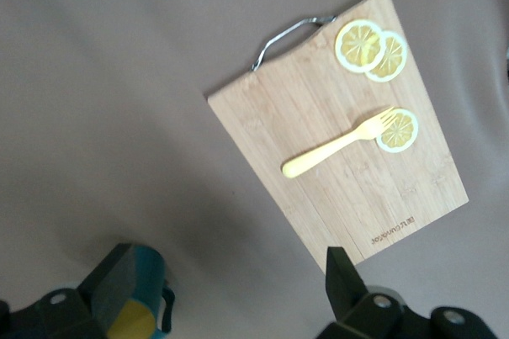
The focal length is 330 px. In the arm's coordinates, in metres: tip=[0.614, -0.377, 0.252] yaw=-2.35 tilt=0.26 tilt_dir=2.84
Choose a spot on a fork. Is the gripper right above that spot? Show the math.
Fork: pixel (379, 124)
Where the gripper would land: (217, 126)
Gap right in the image ≈ 0.198 m
Gap up in the image ≈ 0.000 m
Image right, in the arm's axes = (cos(yaw), sin(yaw)) = (cos(-2.35), sin(-2.35)) = (-0.703, -0.711)
Image up, in the arm's axes = (-sin(yaw), cos(yaw)) = (0.711, -0.703)
Move = gap right × image right + gap up × image up = 0.198 × (-0.703, -0.711) + 0.000 × (0.711, -0.703) = (-0.139, -0.141) m
Target = tip + move = (0.614, -0.377) + (-0.139, -0.141) = (0.475, -0.518) m
Length of the move = √((-0.139)² + (-0.141)²) = 0.198 m
Lined up (within 0.02 m)? 0.198 ≥ 0.02, so no
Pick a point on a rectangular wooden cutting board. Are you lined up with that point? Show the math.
Rectangular wooden cutting board: pixel (369, 196)
Where the gripper would land: (217, 126)
Gap right in the image ≈ 0.204 m
Gap up in the image ≈ -0.107 m
Image right, in the arm's axes = (cos(yaw), sin(yaw)) = (cos(-2.35), sin(-2.35)) = (-0.703, -0.711)
Image up, in the arm's axes = (-sin(yaw), cos(yaw)) = (0.711, -0.703)
Move = gap right × image right + gap up × image up = 0.204 × (-0.703, -0.711) + (-0.107) × (0.711, -0.703) = (-0.219, -0.070) m
Target = tip + move = (0.614, -0.377) + (-0.219, -0.070) = (0.395, -0.447) m
Length of the move = √((-0.219)² + (-0.070)²) = 0.230 m
Lined up (within 0.02 m)? 0.230 ≥ 0.02, so no
